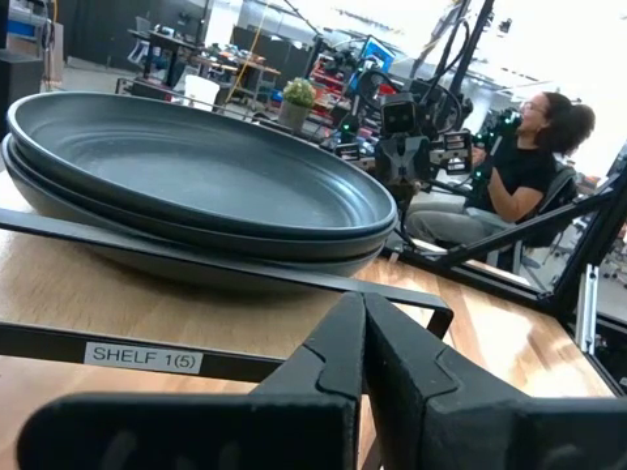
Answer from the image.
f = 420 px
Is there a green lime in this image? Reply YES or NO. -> NO
Locate a printed number label with one point. If something is missing from the image, reply "can't see it". -> (144,355)
Could you estimate how far the spot at pixel (222,257) is from the camera? -> 0.16 m
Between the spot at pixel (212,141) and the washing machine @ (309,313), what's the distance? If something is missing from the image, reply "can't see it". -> can't see it
